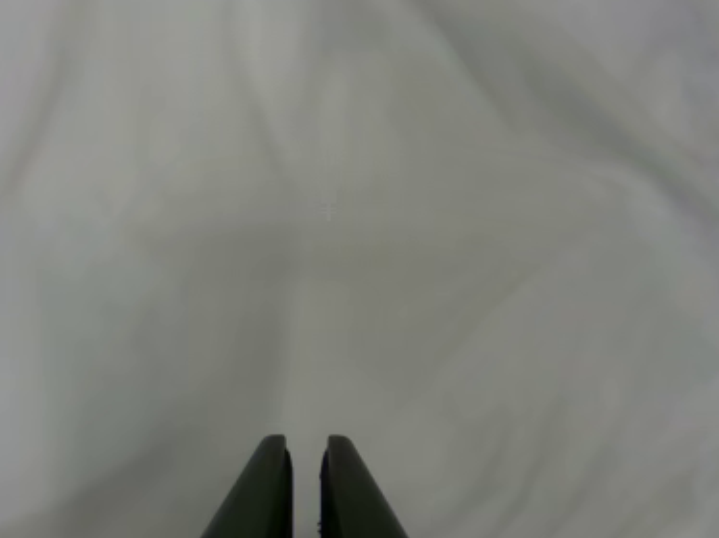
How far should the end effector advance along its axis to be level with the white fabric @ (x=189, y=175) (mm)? 91 mm
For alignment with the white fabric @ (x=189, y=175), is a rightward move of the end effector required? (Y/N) N
